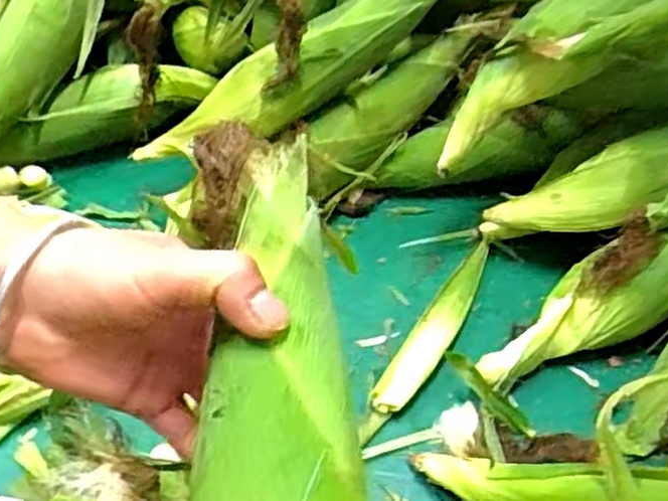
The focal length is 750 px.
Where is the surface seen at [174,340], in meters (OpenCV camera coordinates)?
(-0.069, 0.039, 0.326)

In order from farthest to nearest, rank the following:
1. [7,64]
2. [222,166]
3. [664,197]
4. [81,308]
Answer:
[7,64], [664,197], [222,166], [81,308]

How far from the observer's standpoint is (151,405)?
32.0cm

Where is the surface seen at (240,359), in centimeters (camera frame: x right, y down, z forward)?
(-3.5, 4.1, 28.4)

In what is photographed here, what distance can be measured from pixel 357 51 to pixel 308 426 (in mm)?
403

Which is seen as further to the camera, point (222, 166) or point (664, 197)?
point (664, 197)

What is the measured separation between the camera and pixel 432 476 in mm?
478

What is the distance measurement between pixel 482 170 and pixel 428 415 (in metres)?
0.261

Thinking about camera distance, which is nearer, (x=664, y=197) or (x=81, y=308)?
(x=81, y=308)

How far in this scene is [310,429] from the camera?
0.269 meters

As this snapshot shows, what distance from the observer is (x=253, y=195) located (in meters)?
0.320

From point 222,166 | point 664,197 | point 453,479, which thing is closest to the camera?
point 222,166

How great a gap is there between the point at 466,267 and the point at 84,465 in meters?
0.318

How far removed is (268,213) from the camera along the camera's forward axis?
1.044 ft

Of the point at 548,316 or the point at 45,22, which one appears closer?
the point at 548,316

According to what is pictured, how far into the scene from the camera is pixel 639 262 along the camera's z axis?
0.521 m

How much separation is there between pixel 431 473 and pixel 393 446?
1.37 inches

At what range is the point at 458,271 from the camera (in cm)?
60.0

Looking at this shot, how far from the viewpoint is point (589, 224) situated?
0.563 m

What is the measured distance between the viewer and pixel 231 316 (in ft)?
0.912

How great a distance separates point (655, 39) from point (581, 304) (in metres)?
0.188

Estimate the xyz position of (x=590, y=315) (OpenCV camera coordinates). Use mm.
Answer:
(184, 47, 531)

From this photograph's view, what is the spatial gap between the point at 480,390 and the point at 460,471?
66mm
